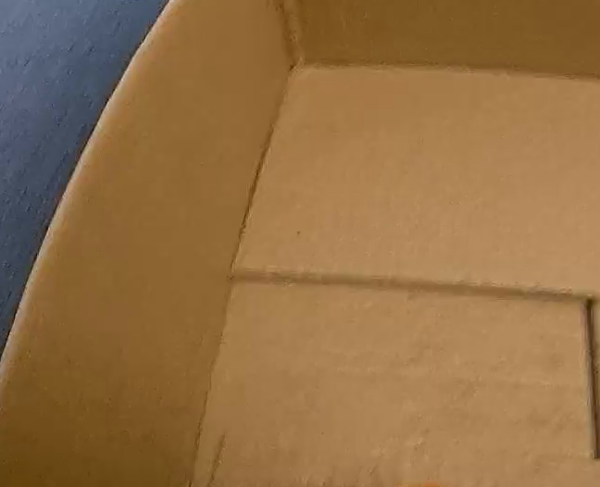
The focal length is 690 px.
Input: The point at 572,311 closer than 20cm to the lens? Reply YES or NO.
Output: NO
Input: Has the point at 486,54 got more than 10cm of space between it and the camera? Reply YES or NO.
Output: YES
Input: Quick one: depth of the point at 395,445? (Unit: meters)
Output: Depth: 0.216m.
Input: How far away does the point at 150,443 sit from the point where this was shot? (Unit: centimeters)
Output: It's roughly 19.4cm from the lens.
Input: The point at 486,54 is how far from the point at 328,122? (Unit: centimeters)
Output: Just about 8.4cm.
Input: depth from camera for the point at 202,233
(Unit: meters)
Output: About 0.240m.
